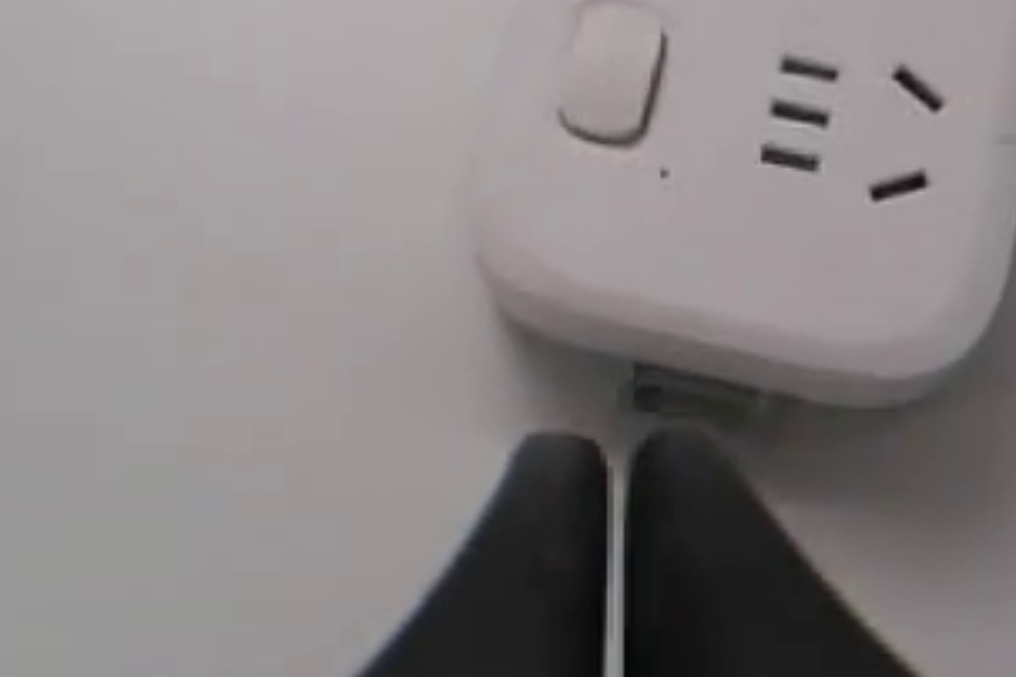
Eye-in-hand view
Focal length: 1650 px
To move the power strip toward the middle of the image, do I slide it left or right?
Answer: left
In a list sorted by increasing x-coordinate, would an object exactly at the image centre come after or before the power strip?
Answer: before
